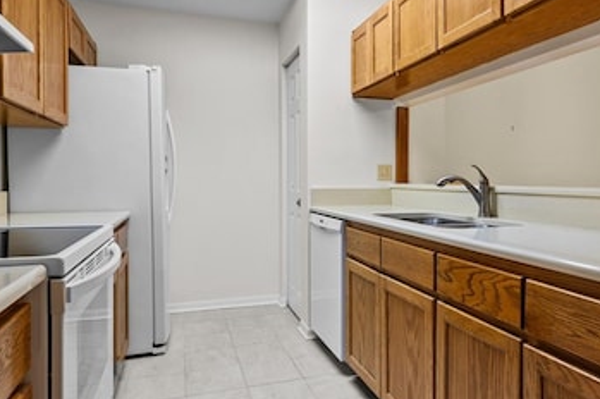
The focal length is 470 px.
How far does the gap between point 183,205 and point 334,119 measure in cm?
149

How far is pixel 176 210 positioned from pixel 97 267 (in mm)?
2325

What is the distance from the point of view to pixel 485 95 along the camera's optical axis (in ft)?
11.9

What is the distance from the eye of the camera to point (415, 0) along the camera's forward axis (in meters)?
2.33

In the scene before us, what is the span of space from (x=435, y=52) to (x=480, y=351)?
4.53 feet

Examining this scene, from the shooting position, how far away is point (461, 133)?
11.5ft

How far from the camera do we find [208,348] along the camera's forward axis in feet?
10.00

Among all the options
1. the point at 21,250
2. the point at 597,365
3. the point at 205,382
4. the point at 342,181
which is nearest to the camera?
the point at 597,365

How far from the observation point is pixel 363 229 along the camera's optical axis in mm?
2250

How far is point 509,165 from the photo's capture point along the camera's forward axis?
3.85 m

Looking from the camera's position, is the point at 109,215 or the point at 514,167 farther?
the point at 514,167

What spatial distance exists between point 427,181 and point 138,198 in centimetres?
187

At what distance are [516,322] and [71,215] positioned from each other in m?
2.22

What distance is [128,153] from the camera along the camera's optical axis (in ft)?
9.29

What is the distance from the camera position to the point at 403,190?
2.95m

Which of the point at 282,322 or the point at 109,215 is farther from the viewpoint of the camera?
the point at 282,322

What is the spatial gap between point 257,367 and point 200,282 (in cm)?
132

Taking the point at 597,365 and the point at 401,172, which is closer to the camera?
the point at 597,365

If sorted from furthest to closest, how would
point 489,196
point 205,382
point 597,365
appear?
point 205,382 > point 489,196 > point 597,365

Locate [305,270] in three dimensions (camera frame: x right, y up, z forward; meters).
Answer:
(0.05, -0.47, 3.22)

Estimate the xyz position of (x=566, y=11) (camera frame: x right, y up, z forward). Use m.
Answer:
(0.95, 0.67, 1.57)

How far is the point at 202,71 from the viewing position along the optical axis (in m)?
3.82

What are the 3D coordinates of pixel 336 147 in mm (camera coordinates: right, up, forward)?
(246, 353, 3092)
